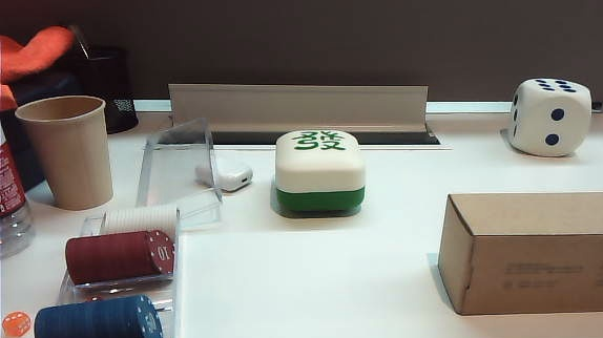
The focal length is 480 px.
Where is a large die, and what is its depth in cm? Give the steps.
Pixel: (549, 123)
Opposite edges: (544, 156), (556, 79)
Size in the image = √((556 − 544)² + (156 − 79)²) = 78 px
True size ≈ 10.1 cm
Depth = focal length × true size / size in the image = 480 × 10.1 / 78 = 62.2 cm
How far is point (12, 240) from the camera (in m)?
0.391
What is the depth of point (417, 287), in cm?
37.3
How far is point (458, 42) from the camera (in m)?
0.696
